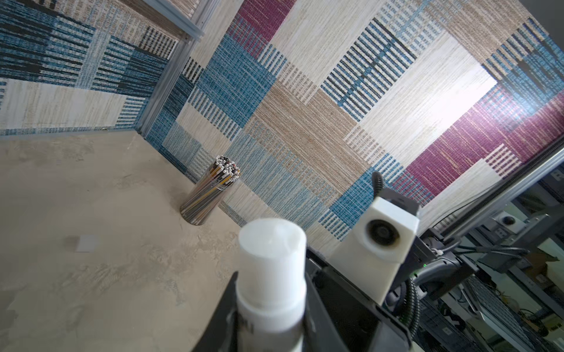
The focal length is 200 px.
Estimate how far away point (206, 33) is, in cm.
64.1
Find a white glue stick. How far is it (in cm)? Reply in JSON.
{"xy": [272, 265], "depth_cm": 5.9}
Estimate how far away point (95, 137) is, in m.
0.55
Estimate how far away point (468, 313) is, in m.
0.59
